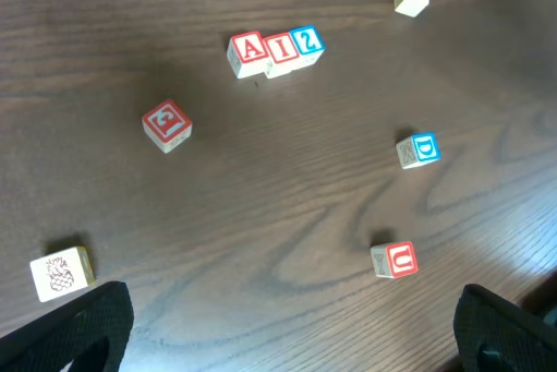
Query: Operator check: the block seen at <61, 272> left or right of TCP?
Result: Left
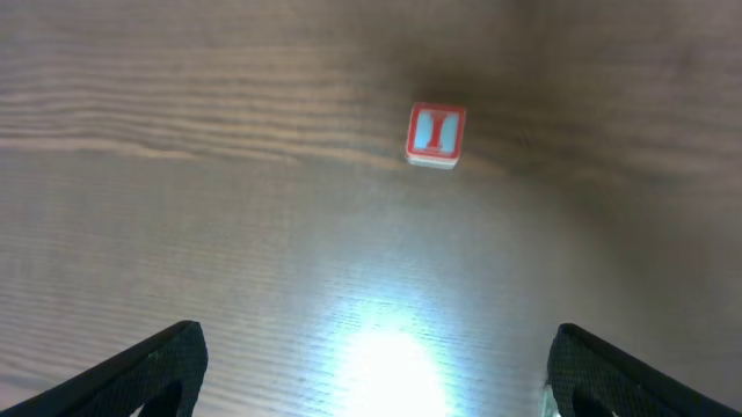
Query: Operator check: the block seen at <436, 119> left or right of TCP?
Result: Right
